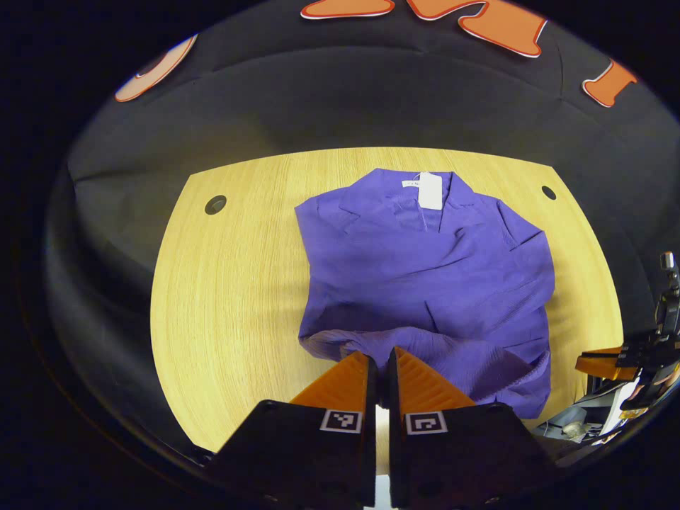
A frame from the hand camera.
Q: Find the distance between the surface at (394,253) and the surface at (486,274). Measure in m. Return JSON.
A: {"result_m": 0.166}
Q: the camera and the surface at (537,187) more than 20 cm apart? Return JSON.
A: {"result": true}
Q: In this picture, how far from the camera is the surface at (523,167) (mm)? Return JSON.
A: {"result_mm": 461}
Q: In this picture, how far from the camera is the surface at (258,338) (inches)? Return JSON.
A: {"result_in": 12.9}
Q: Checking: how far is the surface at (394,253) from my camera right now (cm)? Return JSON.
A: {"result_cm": 36.6}
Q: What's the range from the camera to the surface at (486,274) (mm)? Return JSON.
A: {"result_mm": 323}
